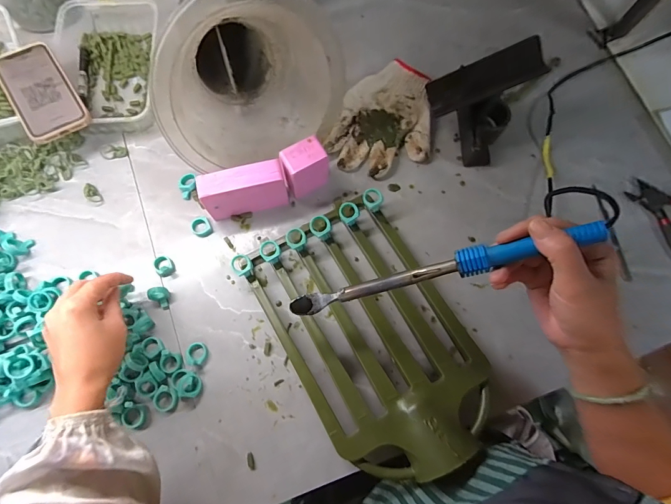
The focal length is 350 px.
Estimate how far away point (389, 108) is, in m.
0.512
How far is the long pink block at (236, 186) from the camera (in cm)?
47.3
